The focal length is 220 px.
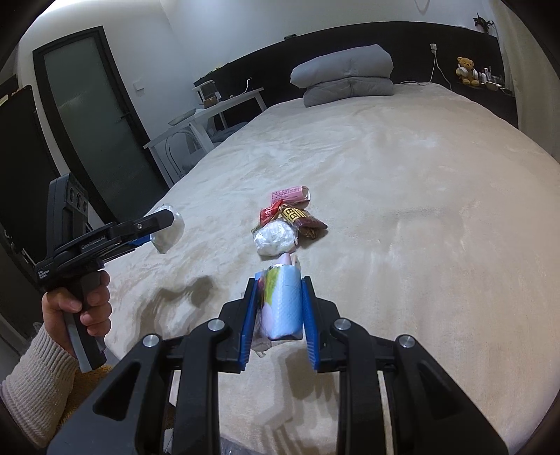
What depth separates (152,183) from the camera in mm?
1479

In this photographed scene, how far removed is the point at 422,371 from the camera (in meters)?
0.049

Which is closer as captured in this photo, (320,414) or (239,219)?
(320,414)

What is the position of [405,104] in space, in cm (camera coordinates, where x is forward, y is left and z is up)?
(70.0, -57.0, 56.5)

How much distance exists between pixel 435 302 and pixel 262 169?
1.614ft

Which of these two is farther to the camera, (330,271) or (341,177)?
(341,177)

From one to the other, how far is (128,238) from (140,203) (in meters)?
1.531

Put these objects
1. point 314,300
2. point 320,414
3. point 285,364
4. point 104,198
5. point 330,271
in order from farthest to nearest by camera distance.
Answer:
point 104,198
point 330,271
point 285,364
point 320,414
point 314,300

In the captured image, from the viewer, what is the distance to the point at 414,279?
191 mm

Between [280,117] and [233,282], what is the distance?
1143 millimetres

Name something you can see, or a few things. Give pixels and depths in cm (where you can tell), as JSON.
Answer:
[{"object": "white crumpled wad", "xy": [275, 240], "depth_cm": 28.9}, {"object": "light blue wrapper", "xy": [285, 300], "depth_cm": 9.9}, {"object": "dark door", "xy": [91, 118]}]

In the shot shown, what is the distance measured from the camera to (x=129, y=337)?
279 mm

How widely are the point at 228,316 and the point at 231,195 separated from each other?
0.425 meters

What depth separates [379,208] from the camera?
0.292m

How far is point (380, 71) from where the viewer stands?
36.16 inches

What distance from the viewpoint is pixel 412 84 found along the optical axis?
108.6cm

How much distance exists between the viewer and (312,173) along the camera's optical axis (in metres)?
0.426

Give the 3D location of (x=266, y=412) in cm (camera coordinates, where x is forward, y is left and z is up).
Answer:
(15.8, 1.1, -18.0)
